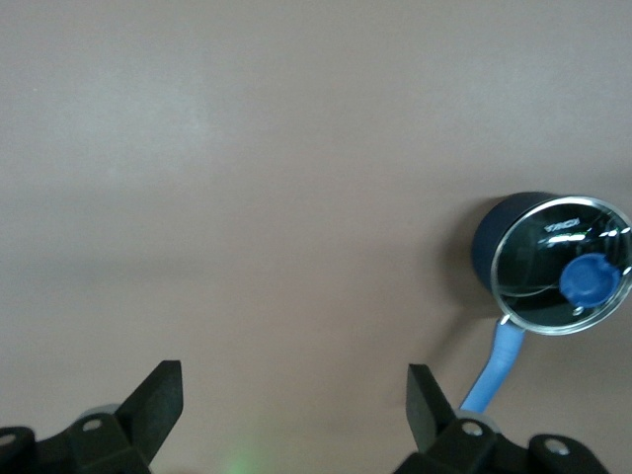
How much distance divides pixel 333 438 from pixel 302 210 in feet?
1.23

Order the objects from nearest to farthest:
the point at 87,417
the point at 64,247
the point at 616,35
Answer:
the point at 87,417 → the point at 616,35 → the point at 64,247

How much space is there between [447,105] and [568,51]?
0.520 ft

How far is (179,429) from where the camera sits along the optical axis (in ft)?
2.03

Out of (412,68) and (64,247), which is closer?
(412,68)

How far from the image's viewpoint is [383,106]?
0.49 metres

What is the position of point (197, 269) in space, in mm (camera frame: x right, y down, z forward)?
(-174, 40, 551)

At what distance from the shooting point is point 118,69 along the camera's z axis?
19.24 inches

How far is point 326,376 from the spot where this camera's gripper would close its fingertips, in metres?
0.45

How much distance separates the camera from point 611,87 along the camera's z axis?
483mm

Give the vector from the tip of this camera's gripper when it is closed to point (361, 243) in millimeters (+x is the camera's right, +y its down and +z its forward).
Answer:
(70, -59, 373)

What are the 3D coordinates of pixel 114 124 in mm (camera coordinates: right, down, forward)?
(-273, -155, 505)

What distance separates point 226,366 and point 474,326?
379 mm

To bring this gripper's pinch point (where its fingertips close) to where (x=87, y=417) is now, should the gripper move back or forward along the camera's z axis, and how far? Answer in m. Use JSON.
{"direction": "back", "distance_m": 0.058}

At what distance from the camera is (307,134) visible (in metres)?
0.50

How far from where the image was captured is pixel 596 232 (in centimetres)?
44.3

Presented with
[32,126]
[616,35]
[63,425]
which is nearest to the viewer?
[616,35]

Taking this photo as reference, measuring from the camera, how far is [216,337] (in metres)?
0.58

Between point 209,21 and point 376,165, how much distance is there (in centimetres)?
27.7

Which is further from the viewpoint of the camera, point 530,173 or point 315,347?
point 315,347

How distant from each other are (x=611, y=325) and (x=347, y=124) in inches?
19.18

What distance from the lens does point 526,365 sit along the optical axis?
0.58 metres

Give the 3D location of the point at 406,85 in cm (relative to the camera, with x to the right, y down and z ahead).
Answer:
(11.1, -19.9, 48.6)

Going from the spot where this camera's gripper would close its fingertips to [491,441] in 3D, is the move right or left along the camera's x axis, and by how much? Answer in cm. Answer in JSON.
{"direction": "right", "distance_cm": 5.5}

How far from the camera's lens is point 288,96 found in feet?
1.62

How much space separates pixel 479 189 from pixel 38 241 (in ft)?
2.05

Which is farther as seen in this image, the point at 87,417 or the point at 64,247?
the point at 64,247
